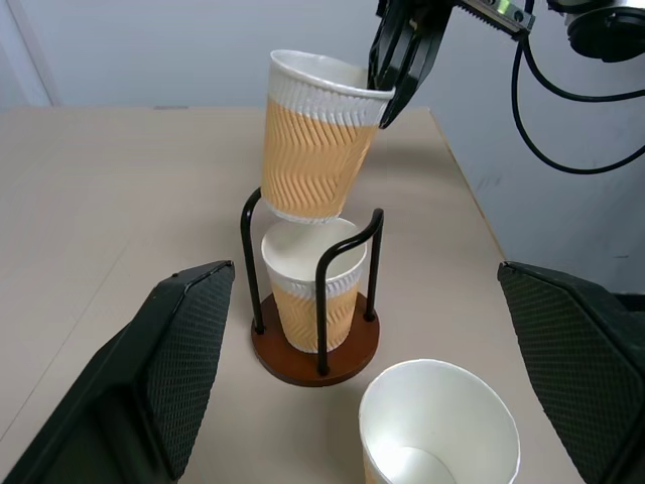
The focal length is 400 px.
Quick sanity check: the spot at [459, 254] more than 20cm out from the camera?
yes
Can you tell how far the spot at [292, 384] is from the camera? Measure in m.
Somewhere near 0.294m.
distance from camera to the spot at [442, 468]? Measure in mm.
The spot at [442, 468] sits about 251mm away.
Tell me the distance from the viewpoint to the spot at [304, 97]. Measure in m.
It's about 0.204m away.
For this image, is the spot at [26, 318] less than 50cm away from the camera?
yes
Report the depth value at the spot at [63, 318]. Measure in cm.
I'd estimate 34.0cm.
